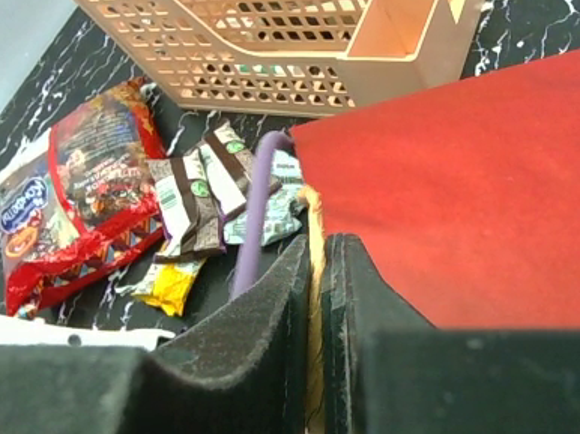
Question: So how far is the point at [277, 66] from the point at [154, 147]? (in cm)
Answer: Looks like 17.0 cm.

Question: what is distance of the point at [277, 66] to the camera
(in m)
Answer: It's 0.530 m away.

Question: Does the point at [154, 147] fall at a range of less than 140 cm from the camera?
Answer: yes

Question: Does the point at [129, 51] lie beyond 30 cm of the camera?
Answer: yes

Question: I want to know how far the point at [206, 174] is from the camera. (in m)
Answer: Close to 0.562 m.

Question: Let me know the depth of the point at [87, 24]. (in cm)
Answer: Maybe 87.2 cm.

